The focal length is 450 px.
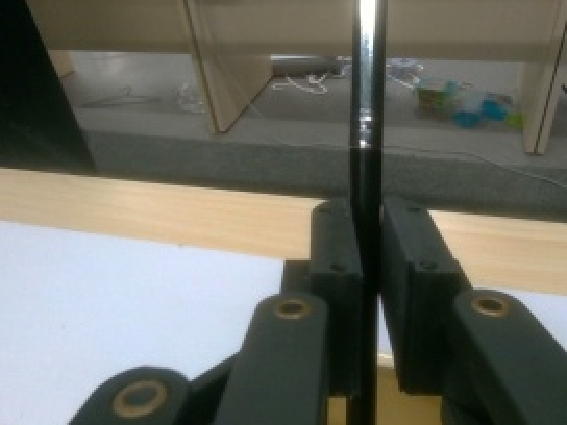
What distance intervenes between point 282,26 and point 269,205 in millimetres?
1155

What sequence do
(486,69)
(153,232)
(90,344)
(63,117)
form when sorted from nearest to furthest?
(90,344)
(153,232)
(63,117)
(486,69)

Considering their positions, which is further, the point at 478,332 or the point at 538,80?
the point at 538,80

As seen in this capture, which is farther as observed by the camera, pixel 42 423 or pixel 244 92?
pixel 244 92

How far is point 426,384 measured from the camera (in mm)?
77

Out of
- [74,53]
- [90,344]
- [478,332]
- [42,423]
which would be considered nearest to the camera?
[478,332]

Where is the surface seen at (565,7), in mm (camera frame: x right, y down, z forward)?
(759, -554, 1138)

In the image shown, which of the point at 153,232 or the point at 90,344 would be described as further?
the point at 153,232

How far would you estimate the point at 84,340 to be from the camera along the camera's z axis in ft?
0.967

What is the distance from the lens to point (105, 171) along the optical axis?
164.8cm

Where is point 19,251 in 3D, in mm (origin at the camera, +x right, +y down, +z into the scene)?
(-204, 30, 371)

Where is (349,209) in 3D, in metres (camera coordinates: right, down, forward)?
(0.014, -0.001, 0.097)

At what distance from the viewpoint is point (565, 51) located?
120.3cm

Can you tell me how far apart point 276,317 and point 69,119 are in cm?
139.7

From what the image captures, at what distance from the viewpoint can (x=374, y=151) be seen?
88 millimetres

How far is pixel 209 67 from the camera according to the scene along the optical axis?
156.9 cm

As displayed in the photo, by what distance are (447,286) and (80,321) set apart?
0.289 metres

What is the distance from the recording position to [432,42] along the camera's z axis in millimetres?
1323

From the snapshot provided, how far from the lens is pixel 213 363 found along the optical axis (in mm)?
269

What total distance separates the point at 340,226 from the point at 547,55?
146.1cm

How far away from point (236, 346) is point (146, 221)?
0.174 meters

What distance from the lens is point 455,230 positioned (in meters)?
0.344

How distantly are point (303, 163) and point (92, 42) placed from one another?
0.854m
